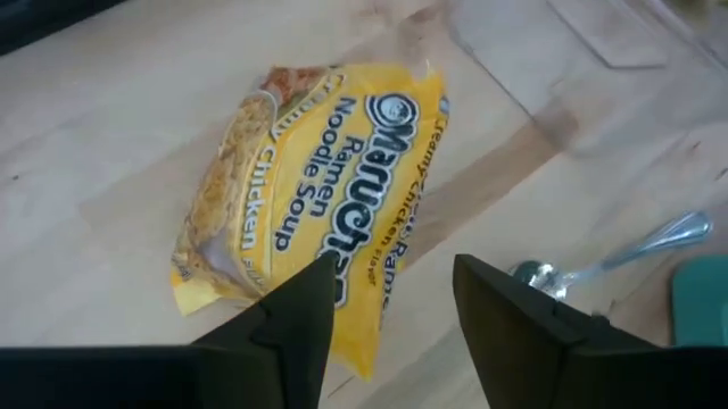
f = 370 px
* **fingertip plane to the yellow ramen noodle packet:** 41 millimetres
* **fingertip centering move for the yellow ramen noodle packet:** 32 millimetres left; 12 millimetres up
